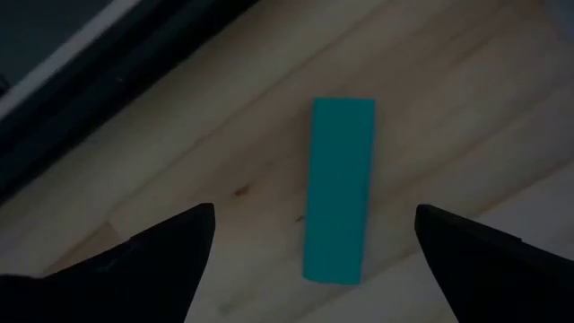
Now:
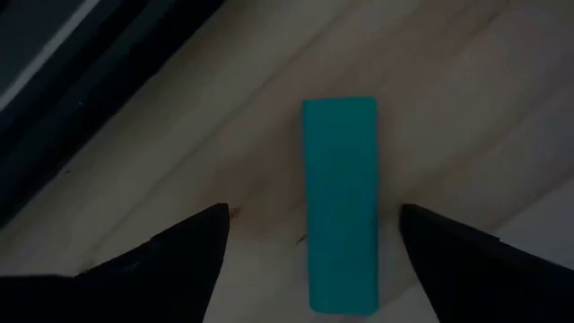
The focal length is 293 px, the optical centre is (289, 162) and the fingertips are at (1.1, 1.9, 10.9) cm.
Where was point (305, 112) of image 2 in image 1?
[315, 109]
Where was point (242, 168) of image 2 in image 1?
[254, 152]
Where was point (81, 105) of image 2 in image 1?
[121, 80]
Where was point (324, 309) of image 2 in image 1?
[314, 278]
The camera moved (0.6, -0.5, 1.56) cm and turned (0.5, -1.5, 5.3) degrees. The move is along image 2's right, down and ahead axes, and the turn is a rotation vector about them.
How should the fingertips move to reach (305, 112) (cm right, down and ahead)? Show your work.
Match in image 1: (315, 109)
Lens distortion: small
Corrected for the turn = (315, 109) rotated by (-0.5, 1.5, -5.3) degrees = (318, 109)
Shift in x = 318 - 305 = 13 px
Pixels from centre = 318 - 289 = 29 px
Depth = (focal length × move right - pixels from centre × move ahead) / shift = (293 × 0.6 - 29 × 1.56) / 13 = (175.8 - 45.24) / 13 = 130.56 / 13 = 10.0 cm
Right of the camera = (x - centre x) × depth / focal length = (305 - 289) × 10.0 / 293 = 0.5 cm
Down from the camera = (y - centre y) × depth / focal length = (112 - 162) × 10.0 / 293 = -1.7 cm
From the fingertips = (right, down, depth) - fingertips = (0.5, -1.7, 10.0) - (1.1, 1.9, 10.9) = (-0.6, -3.6, -0.9) cm
Between the fingers? no
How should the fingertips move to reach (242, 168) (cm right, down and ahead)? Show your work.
Match in image 1: (254, 152)
Lens distortion: small
Corrected for the turn = (254, 152) rotated by (-0.5, 1.5, -5.3) degrees = (261, 157)
Shift in x = 261 - 242 = 19 px
Pixels from centre = 261 - 289 = -28 px
Depth = (focal length × move right - pixels from centre × move ahead) / shift = (293 × 0.6 - (-28) × 1.56) / 19 = (175.8 - (-43.68)) / 19 = 219.48 / 19 = 11.6 cm
Right of the camera = (x - centre x) × depth / focal length = (242 - 289) × 11.6 / 293 = -1.9 cm
Down from the camera = (y - centre y) × depth / focal length = (168 - 162) × 11.6 / 293 = 0.2 cm
From the fingertips = (right, down, depth) - fingertips = (-1.9, 0.2, 11.6) - (1.1, 1.9, 10.9) = (-3.0, -1.7, 0.7) cm
Between the fingers? maybe
